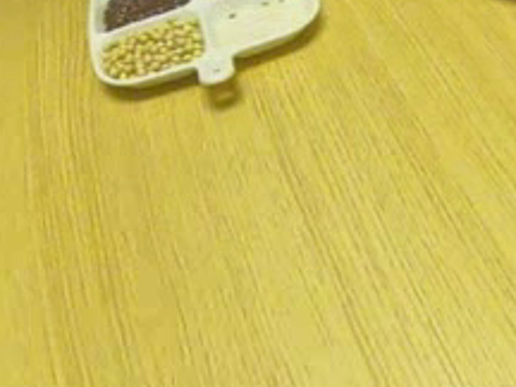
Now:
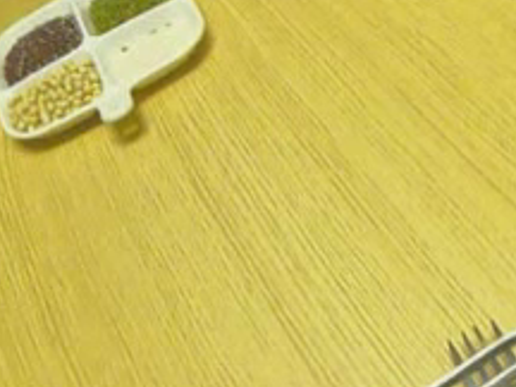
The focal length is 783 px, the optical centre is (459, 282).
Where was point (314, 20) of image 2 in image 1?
[430, 23]
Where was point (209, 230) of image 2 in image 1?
[290, 214]
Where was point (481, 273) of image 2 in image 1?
out of view
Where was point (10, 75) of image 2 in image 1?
[110, 20]
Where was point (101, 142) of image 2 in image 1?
[192, 103]
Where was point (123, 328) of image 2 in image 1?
[180, 298]
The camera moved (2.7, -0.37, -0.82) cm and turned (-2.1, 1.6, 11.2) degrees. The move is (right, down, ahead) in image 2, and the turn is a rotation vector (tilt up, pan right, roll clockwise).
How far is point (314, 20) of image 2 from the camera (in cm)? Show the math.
Same point in image 1: (430, 23)
Lens distortion: too large to triangulate
Depth by eye ~ 46.7 cm
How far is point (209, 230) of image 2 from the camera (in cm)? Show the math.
Same point in image 1: (290, 214)
Lens distortion: too large to triangulate
Depth by eye ~ 38.9 cm
